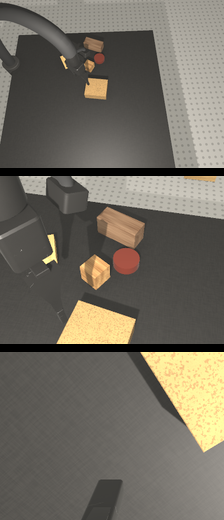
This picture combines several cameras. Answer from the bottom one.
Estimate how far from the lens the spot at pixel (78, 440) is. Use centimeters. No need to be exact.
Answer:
29 centimeters
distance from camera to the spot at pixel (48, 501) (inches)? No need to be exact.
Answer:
12 inches
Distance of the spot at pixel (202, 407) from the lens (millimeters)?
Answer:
218 millimeters
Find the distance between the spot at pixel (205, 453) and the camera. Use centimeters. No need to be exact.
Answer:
28 centimeters
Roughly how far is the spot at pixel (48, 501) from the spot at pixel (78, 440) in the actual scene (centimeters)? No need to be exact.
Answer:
7 centimeters
